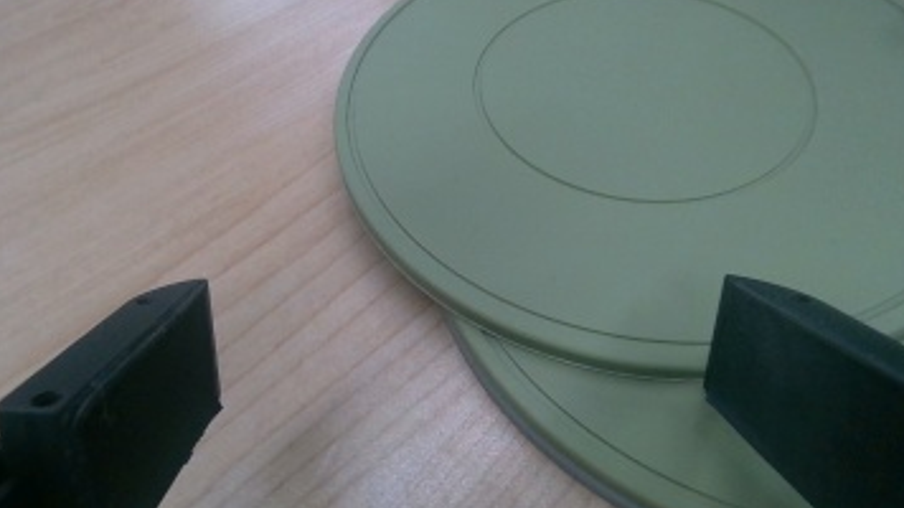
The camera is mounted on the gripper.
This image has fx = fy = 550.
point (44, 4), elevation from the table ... 0 mm
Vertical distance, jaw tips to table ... 16 mm
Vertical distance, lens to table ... 116 mm
